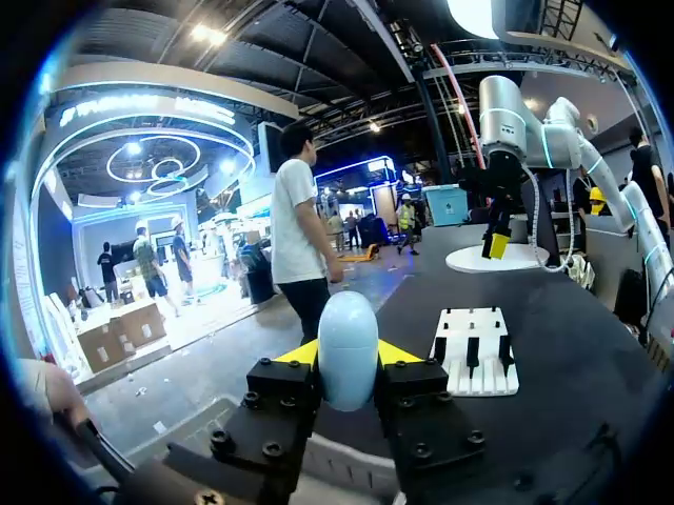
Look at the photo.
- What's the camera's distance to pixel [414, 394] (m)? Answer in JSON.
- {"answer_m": 0.072}
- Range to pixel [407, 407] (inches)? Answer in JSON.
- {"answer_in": 2.5}
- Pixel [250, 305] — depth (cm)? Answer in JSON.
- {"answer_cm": 303.3}
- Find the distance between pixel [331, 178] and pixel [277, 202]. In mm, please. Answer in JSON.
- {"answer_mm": 6518}
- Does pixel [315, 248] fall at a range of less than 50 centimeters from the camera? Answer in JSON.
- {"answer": false}
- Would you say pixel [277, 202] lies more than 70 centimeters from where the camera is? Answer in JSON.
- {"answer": true}
